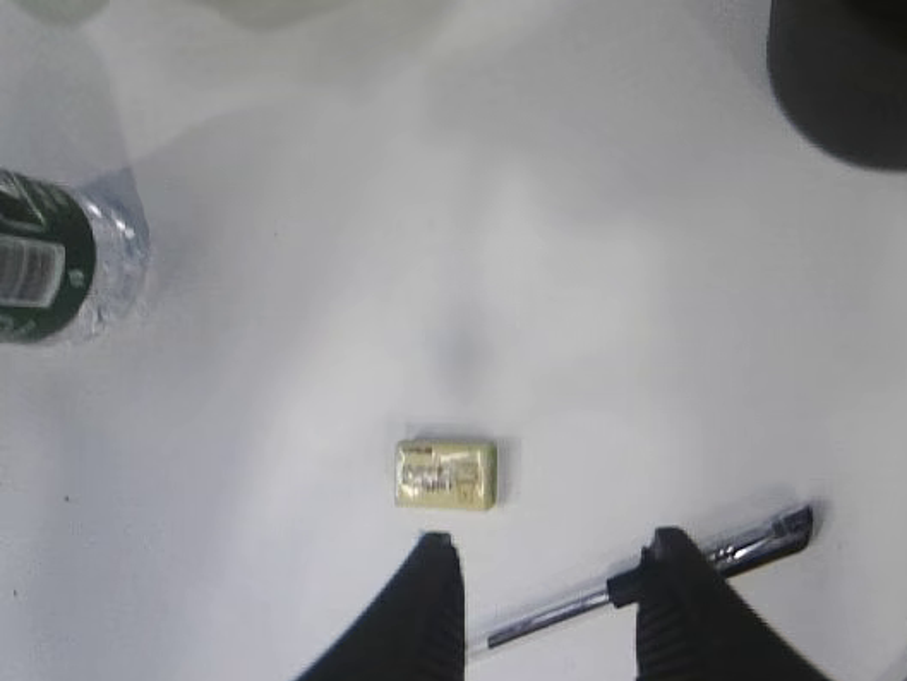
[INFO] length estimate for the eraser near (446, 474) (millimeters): 37
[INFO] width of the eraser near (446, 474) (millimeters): 24
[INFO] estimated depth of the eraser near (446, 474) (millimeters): 287
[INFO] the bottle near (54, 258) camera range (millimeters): 259
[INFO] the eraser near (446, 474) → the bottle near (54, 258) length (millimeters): 138
